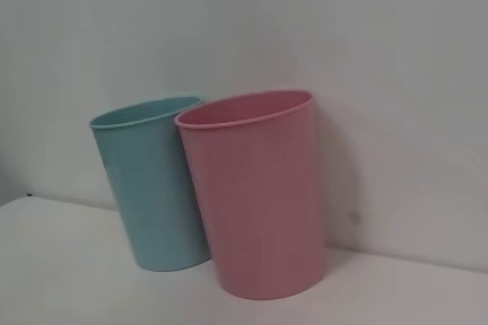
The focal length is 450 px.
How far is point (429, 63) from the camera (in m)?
0.457
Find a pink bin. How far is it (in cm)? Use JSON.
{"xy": [258, 193], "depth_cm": 47.9}
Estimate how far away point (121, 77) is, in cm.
73.4
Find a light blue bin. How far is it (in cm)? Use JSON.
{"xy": [153, 182], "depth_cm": 58.5}
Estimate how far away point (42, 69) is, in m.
0.856
